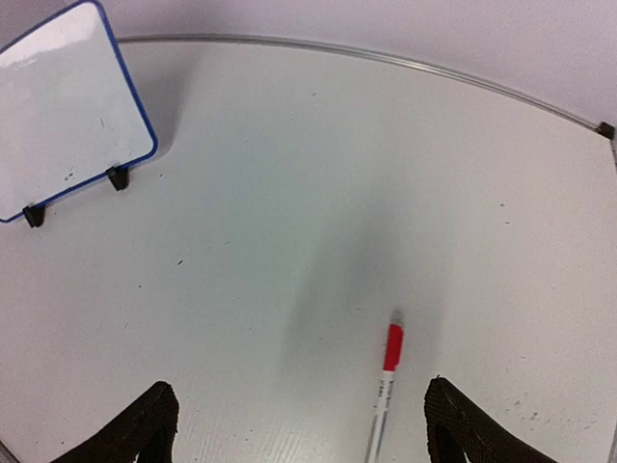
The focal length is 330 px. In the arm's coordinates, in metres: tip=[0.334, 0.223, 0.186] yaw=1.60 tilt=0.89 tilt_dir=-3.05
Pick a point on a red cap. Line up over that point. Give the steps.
Red cap: at (395, 333)
Where the gripper would land: (322, 383)
Error right in the image ≈ 0.066 m
Error up in the image ≈ 0.041 m
Image right, in the arm's axes = (cos(yaw), sin(yaw)) = (cos(1.60), sin(1.60)) = (-0.029, 1.000)
Image up, in the arm's axes = (-sin(yaw), cos(yaw)) = (-1.000, -0.029)
Move = error right × image right + error up × image up = 0.066 × (-0.029, 1.000) + 0.041 × (-1.000, -0.029) = (-0.043, 0.065) m
Goal = tip + move = (0.334, 0.223) + (-0.043, 0.065) = (0.291, 0.288) m
Distance to move = √((-0.043)² + 0.065²) = 0.078 m
Lined up before the move (within 0.02 m)? 0.078 ≥ 0.02, so no
